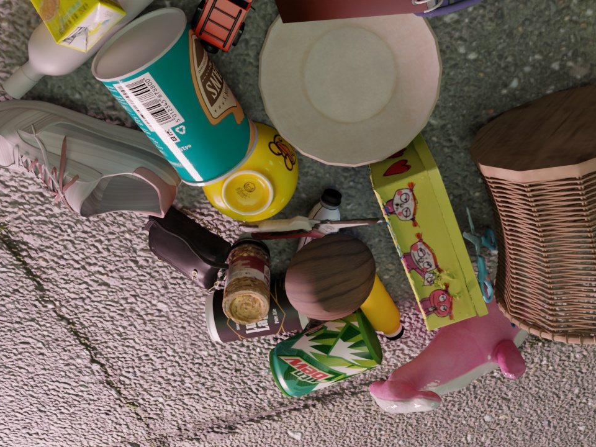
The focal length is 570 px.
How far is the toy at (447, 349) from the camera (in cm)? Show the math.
Edges: (379, 406), (522, 330)
Physical size parallel to the image plane ≈ 21.9 cm
Size in pixels = √((522 - 379)² + (406 - 330)²) = 162 px
Depth = focal length × physical size / size in pixels = 570 × 21.9 / 162 = 77.1 cm
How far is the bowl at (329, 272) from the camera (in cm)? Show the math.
Edges: (284, 277), (375, 277)
Physical size parallel to the image plane ≈ 11.1 cm
Size in pixels = 375 - 284 = 91 px
Depth = focal length × physical size / size in pixels = 570 × 11.1 / 91 = 69.5 cm
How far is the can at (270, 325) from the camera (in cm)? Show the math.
Edges: (208, 334), (307, 317)
Physical size parallel to the image plane ≈ 13.3 cm
Size in pixels = √((307 - 208)² + (334 - 317)²) = 100 px
Depth = focal length × physical size / size in pixels = 570 × 13.3 / 100 = 75.8 cm
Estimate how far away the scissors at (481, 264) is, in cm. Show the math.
Edges: (466, 209), (493, 291)
Physical size parallel to the image plane ≈ 10.9 cm
Size in pixels = √((493 - 466)² + (291 - 209)²) = 86 px
Depth = focal length × physical size / size in pixels = 570 × 10.9 / 86 = 72.2 cm
